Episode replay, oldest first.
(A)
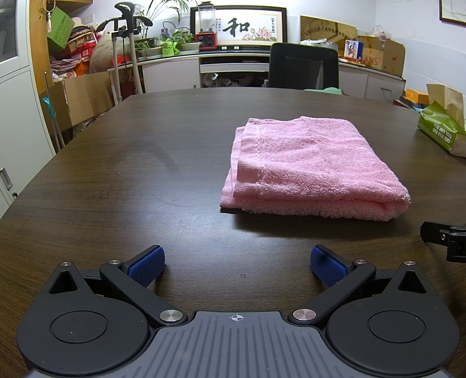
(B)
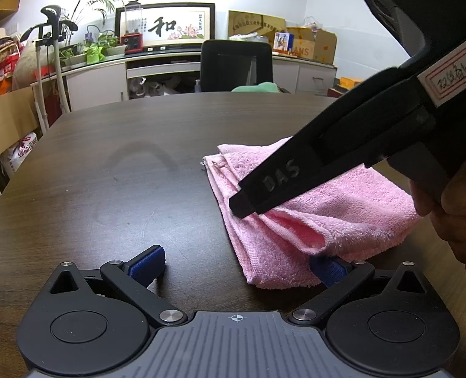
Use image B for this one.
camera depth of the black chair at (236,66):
118.4 cm.
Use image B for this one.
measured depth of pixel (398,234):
13.7 cm.
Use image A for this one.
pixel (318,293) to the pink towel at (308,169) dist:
10.2 cm.
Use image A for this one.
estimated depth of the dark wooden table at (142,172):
23.8 cm.
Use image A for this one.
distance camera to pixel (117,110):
46.5 cm.
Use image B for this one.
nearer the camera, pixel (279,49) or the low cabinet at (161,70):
The low cabinet at (161,70).
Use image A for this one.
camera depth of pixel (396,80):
128.2 cm.
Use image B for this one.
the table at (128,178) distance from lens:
21.8 cm.
